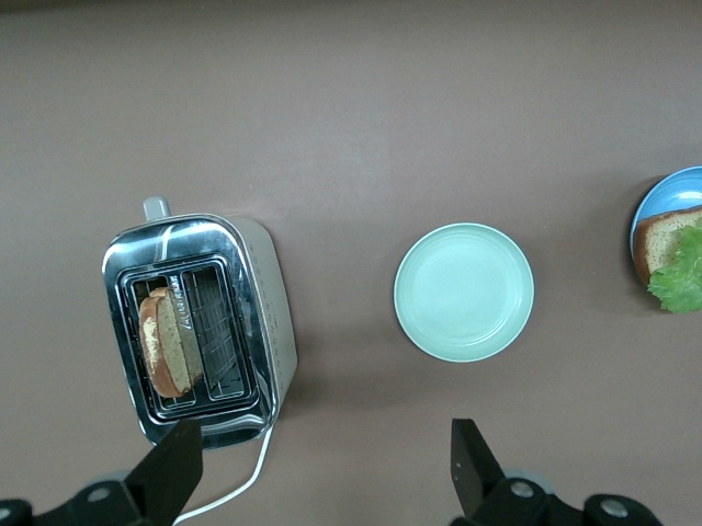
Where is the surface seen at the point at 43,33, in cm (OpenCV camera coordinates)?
(-42.6, -32.1, 57.9)

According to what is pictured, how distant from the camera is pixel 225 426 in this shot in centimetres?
44.3

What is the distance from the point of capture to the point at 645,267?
1.907 feet

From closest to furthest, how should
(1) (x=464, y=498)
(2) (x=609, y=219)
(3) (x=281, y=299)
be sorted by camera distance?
(1) (x=464, y=498)
(3) (x=281, y=299)
(2) (x=609, y=219)

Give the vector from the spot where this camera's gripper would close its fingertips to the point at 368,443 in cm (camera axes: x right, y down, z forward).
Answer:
(3.1, 20.2, 47.4)

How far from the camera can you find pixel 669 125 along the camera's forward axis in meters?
0.600

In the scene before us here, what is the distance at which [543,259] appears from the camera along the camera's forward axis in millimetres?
616

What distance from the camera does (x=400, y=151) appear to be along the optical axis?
599mm

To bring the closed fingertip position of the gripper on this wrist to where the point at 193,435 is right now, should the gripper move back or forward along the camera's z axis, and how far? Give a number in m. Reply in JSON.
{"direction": "back", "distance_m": 0.021}

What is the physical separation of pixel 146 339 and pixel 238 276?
10.3 cm

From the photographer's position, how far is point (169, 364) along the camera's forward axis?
39.6 centimetres

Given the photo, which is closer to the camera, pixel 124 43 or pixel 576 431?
pixel 124 43

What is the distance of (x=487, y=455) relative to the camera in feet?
0.401

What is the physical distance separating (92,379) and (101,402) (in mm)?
37

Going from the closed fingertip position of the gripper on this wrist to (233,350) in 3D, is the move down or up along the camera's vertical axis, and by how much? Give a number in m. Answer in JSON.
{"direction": "down", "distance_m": 0.024}

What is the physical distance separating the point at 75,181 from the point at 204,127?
200 mm

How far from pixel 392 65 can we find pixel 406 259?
27.1cm

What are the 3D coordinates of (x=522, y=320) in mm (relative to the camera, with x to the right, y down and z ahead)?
(240, 75, 604)

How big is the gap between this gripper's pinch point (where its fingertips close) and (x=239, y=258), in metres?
0.296

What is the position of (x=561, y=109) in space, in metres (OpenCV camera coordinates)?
(0.292, -0.225, 0.597)

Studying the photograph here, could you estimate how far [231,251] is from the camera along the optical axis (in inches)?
16.89

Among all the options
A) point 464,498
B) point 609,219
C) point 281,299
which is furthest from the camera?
point 609,219

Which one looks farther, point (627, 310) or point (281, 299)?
point (627, 310)

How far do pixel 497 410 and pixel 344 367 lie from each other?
0.782 feet

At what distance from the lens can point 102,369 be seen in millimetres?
623

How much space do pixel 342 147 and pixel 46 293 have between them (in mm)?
478

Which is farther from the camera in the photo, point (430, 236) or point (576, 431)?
point (576, 431)
